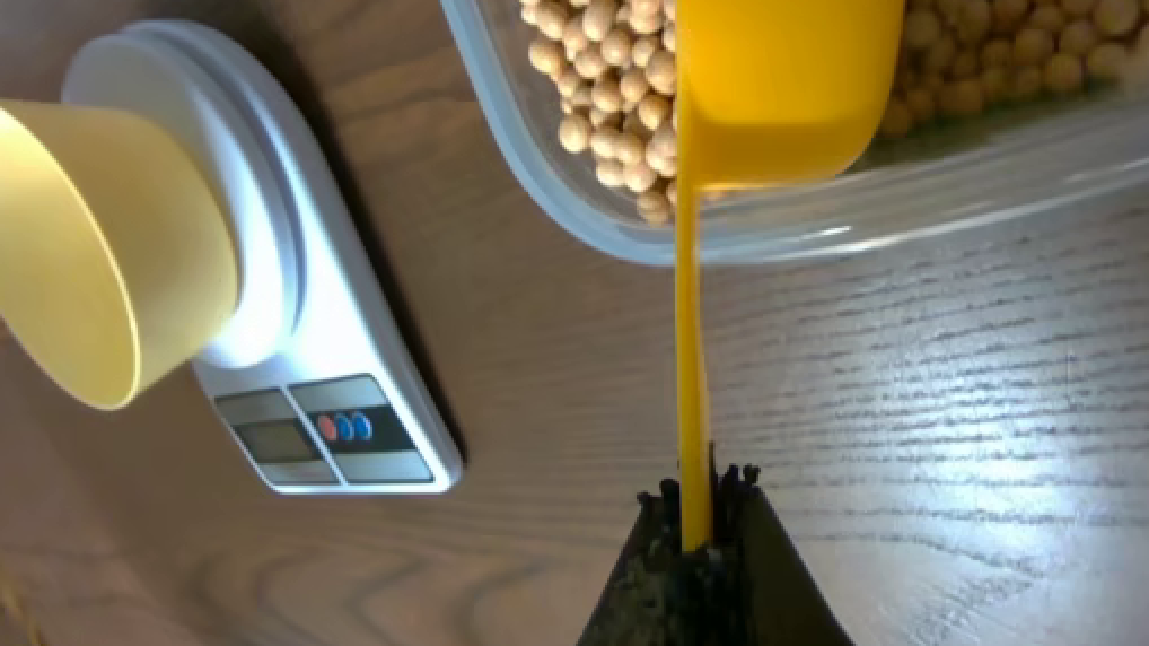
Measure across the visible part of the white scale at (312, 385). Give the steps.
Physical size ≈ 21.4 cm
Edges: (143, 22), (367, 491)
Apparent size = √((367 − 143)² + (491 − 22)²) = 520 px
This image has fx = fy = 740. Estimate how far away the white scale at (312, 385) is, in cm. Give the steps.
Distance from the camera = focal length × physical size / apparent size = 740 × 21.4 / 520 = 30.5 cm
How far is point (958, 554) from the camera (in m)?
0.217
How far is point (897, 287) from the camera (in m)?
0.200
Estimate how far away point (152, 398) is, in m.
0.459
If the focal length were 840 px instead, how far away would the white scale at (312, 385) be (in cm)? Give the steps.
Distance from the camera = focal length × physical size / apparent size = 840 × 21.4 / 520 = 34.6 cm
